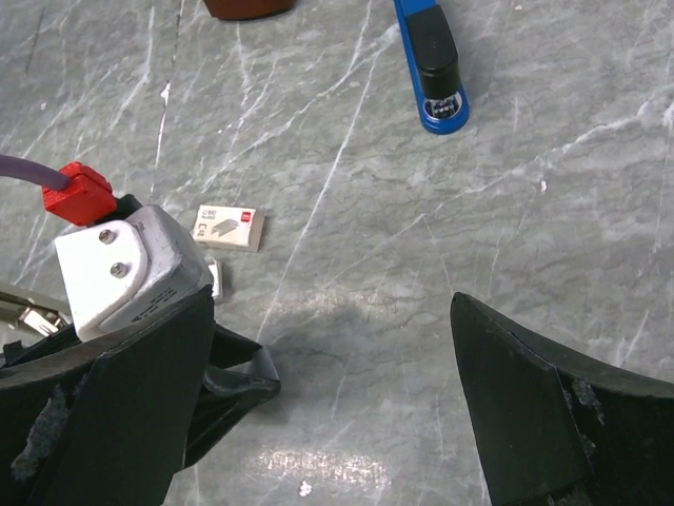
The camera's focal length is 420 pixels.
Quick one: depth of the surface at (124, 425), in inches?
3.6 inches
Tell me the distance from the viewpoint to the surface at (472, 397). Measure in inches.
4.9 inches
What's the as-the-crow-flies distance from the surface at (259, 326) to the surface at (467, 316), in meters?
0.223 meters
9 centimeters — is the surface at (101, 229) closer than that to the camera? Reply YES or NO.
NO
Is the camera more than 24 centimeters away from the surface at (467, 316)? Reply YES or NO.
NO
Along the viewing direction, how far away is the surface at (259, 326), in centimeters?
32.2 centimeters
